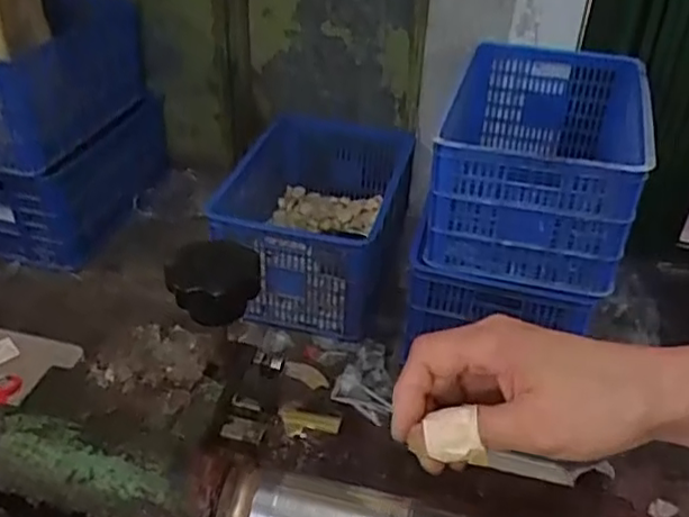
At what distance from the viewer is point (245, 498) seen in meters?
0.29

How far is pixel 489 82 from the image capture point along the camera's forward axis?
1.78 meters

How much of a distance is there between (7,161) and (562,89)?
4.546 feet

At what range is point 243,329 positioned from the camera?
1717mm

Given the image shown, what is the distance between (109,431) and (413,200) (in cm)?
169.8

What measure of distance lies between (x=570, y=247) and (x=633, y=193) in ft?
0.54

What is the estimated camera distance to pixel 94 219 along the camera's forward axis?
193.5 cm

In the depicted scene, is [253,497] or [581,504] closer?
[253,497]

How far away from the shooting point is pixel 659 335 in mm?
1878

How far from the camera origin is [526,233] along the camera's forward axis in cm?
139.8

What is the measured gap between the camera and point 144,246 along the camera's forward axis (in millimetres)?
2068

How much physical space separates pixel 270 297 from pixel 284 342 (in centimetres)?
11.8

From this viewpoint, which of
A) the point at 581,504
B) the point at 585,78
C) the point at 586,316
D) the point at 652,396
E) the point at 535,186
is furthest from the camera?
the point at 585,78

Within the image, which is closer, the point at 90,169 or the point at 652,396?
the point at 652,396

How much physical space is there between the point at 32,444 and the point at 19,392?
97.5cm

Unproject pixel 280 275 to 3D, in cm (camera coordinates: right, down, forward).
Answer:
(-15.4, 4.2, 167.7)

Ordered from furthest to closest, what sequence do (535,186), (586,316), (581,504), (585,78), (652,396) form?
(585,78)
(586,316)
(535,186)
(581,504)
(652,396)

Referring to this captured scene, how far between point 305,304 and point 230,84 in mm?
761

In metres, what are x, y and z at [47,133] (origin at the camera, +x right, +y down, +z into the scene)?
(-0.762, -0.322, 1.795)

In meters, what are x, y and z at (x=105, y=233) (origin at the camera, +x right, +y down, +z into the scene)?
(-0.671, -0.071, 1.958)

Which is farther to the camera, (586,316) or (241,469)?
(586,316)

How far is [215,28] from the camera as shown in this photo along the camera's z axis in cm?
194.7

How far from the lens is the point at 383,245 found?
158.5cm
